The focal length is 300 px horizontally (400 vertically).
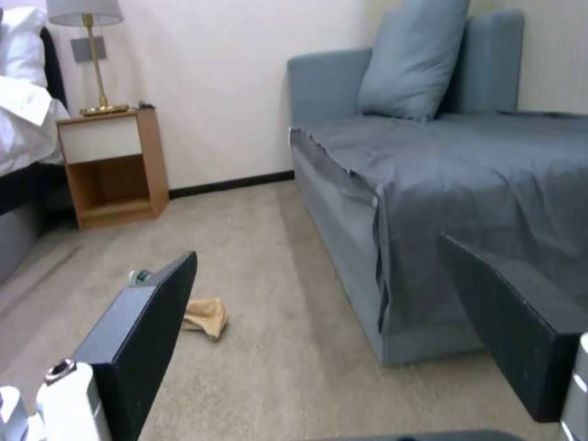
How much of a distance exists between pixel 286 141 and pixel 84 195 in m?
1.179

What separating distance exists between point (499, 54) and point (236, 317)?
44.64 inches

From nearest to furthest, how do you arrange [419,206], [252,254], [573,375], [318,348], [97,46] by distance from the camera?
[573,375]
[419,206]
[318,348]
[252,254]
[97,46]

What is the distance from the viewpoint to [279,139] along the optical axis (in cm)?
197.0

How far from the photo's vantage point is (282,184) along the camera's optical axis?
1.938m

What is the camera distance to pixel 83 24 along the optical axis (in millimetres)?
1467

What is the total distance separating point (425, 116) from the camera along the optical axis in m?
1.183

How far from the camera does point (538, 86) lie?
1.042 m

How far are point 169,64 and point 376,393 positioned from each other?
1772mm

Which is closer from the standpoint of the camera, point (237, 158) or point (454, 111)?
point (454, 111)

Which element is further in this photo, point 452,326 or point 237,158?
point 237,158

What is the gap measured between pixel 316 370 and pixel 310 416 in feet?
0.317

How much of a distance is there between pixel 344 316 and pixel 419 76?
2.740 feet

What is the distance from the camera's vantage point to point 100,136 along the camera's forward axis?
1502mm

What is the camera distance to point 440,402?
1.790ft

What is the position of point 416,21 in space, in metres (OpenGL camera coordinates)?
(0.518, 0.621, -1.267)

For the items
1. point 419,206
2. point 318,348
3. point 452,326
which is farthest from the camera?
point 318,348

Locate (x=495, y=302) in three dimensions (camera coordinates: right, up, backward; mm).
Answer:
(64, -20, -95)

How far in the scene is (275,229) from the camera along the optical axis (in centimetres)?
134.1

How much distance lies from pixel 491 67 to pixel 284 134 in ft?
3.859

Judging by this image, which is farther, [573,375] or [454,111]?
[454,111]

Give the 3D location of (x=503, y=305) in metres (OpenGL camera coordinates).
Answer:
(0.064, -0.020, -0.091)

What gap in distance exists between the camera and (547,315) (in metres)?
0.077
